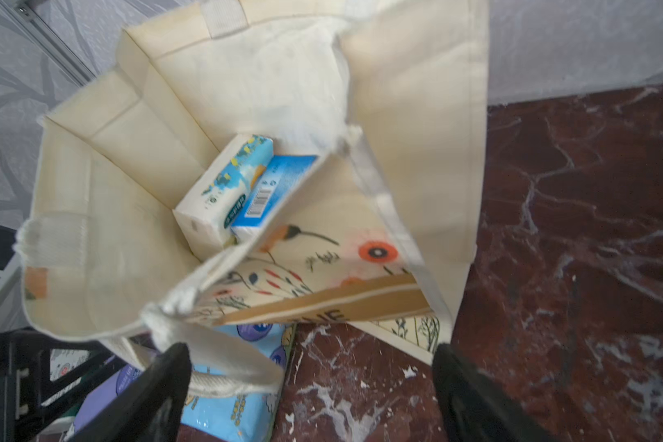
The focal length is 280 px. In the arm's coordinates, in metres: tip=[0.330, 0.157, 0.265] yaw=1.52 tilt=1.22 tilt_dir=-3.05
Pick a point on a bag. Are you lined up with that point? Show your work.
Bag: at (311, 27)
Going straight down, the gripper lands at: (400, 425)
Offset right in the image ≈ 0.005 m (as if seen from straight overhead; perspective puts the point's pixel left of the landing spot)
Offset up in the image ≈ 0.243 m
Image right, in the arm's axes = (cos(yaw), sin(yaw)) = (cos(1.52), sin(1.52)) = (0.051, 0.999)
Image up, in the arm's axes = (-sin(yaw), cos(yaw)) = (-0.999, 0.051)
Move = offset right × image right + offset up × image up = 0.005 × (0.051, 0.999) + 0.243 × (-0.999, 0.051) = (-0.243, 0.017) m
New position = tip + move = (0.330, 0.157) + (-0.243, 0.017) = (0.087, 0.174) m
Distance to move = √((-0.243)² + 0.017²) = 0.244 m
Lined up (within 0.02 m)? 0.244 ≥ 0.02, so no
